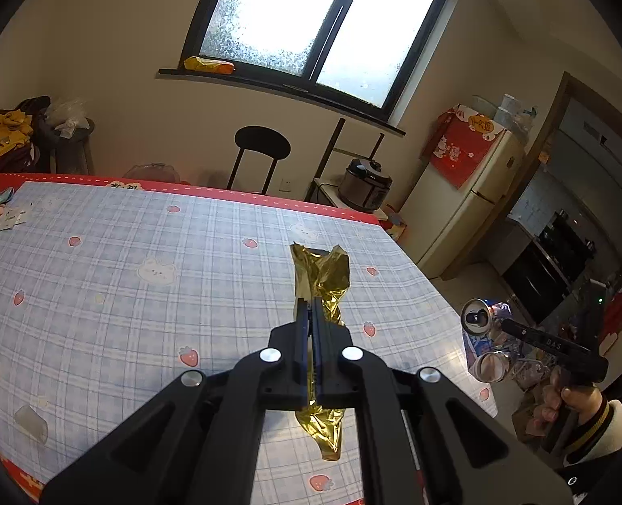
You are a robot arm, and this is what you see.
Of the point at (379, 212) and the point at (201, 248), the one sitting further away is the point at (379, 212).
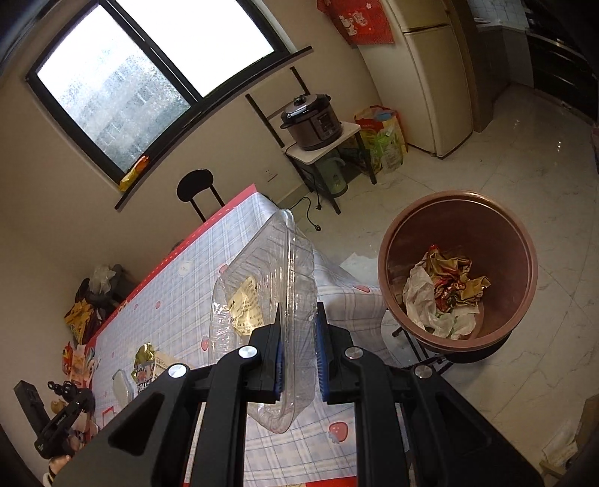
Of the point at (183, 198) and the point at (394, 151), the one sitting further away is the point at (394, 151).
